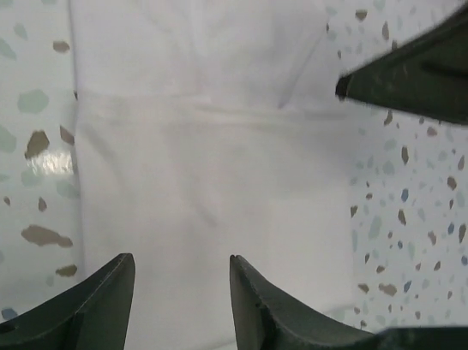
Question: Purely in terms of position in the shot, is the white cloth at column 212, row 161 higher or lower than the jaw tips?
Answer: higher

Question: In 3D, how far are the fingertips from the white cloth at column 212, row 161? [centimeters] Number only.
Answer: 13.6

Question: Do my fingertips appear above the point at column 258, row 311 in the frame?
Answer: yes

